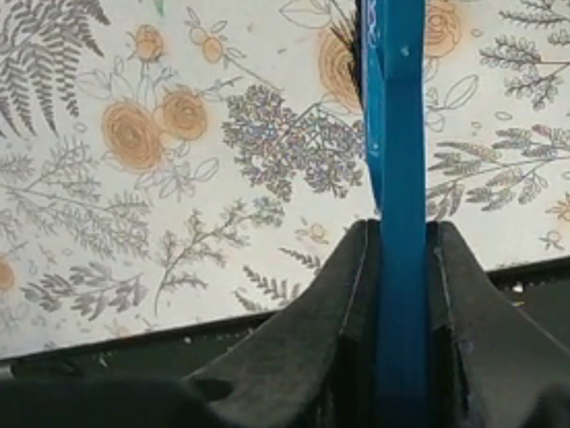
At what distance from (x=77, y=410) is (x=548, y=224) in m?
0.327

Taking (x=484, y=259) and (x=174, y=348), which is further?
(x=174, y=348)

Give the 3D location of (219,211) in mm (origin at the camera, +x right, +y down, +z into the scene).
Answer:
(-33, -2, 438)

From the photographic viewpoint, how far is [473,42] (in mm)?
322

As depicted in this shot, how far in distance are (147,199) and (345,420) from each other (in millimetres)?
392

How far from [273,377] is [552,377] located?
2.8 cm

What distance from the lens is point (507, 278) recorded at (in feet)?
1.190

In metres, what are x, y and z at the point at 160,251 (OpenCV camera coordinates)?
(-0.068, 0.020, 0.475)

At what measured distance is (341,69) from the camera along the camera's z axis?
14.17 inches

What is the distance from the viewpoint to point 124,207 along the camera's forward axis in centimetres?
47.4

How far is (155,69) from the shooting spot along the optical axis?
1.371 feet

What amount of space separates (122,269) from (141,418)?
0.472 metres

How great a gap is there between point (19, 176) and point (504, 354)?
1.514ft

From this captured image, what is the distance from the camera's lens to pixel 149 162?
0.449 metres

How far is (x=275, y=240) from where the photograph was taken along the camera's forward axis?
0.426m

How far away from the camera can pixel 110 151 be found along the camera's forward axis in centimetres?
46.1

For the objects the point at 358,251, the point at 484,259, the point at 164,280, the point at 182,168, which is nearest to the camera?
the point at 358,251

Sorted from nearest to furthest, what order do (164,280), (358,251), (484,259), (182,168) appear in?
(358,251) < (484,259) < (182,168) < (164,280)

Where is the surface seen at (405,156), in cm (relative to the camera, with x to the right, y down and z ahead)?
(2.2, -1.0, 14.3)

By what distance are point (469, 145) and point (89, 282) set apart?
0.273 metres

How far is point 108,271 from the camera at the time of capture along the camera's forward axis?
19.93 inches
